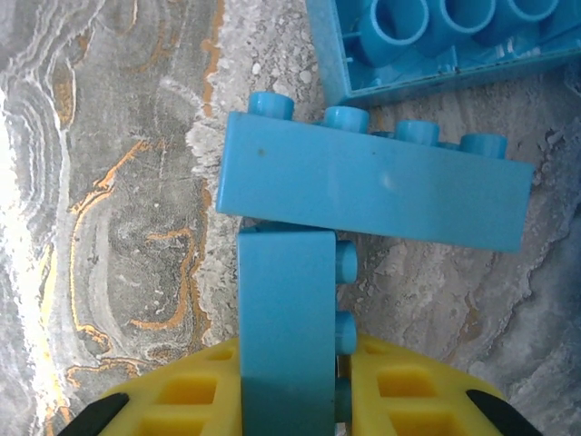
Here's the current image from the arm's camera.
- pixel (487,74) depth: 0.08 metres
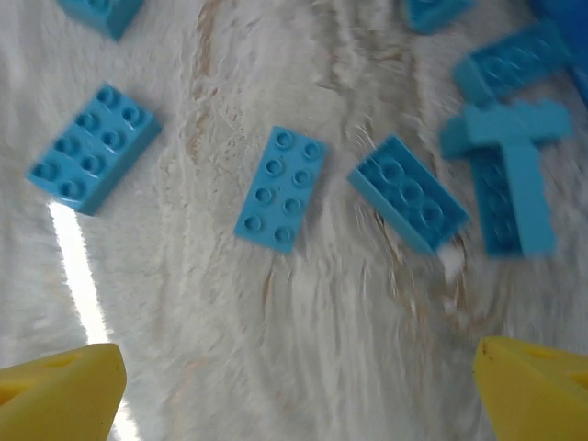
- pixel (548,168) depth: 0.23 metres
